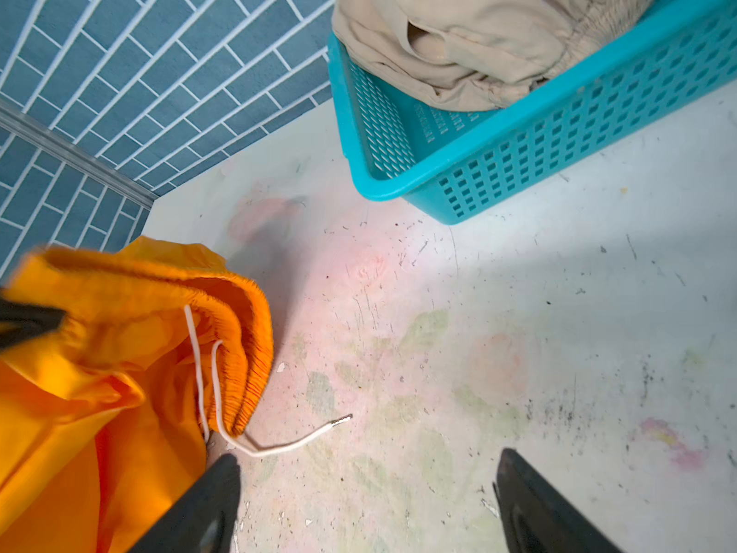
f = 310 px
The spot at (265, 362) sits 32.8cm from the camera.
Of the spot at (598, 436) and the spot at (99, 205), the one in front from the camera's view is the spot at (598, 436).
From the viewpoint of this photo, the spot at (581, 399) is 19.4cm away.
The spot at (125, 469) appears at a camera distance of 26.5cm.
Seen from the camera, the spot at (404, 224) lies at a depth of 32.2cm.
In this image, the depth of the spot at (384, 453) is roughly 24.3cm.
